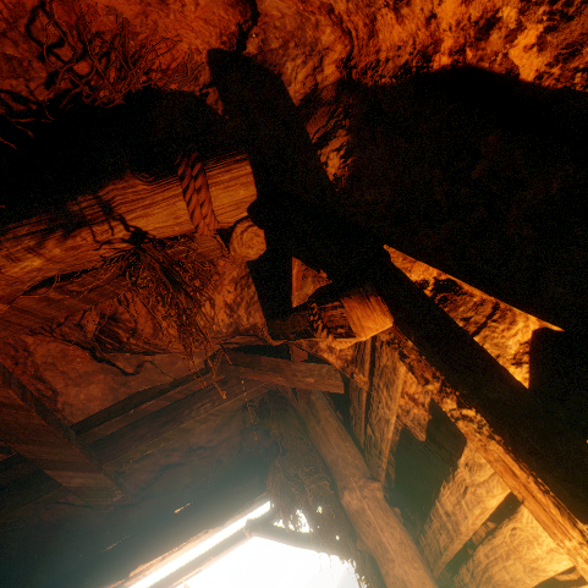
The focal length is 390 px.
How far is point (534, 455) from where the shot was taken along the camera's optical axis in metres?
1.15

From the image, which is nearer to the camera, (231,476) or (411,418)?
(411,418)

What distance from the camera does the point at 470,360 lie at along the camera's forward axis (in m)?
1.35

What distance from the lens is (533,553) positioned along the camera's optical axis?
1821 mm

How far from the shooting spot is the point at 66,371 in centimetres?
327

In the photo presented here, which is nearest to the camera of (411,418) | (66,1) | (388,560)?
(66,1)

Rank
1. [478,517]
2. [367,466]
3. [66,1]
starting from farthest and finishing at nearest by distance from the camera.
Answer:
[367,466] > [478,517] > [66,1]

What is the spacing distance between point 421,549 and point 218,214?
3.05 m

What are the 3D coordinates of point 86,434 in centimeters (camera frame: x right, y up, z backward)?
(-180, -120, -357)

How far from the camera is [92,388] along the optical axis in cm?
350

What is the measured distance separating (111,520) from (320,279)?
412 centimetres

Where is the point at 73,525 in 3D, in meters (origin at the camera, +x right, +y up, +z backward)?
(-2.41, -2.51, -4.63)

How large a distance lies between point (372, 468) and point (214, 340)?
1802 mm

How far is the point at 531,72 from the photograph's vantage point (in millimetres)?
1041

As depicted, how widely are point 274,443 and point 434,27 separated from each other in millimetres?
5178

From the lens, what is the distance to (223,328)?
326 cm

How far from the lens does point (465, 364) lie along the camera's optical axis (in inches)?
53.0

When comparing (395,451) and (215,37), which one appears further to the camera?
(395,451)

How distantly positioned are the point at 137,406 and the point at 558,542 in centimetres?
335

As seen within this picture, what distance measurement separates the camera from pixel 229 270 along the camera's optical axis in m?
3.03

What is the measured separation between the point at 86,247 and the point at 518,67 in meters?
1.81

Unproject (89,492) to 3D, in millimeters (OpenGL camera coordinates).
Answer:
(-1821, -1743, -3733)

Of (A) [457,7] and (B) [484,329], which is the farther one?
(B) [484,329]
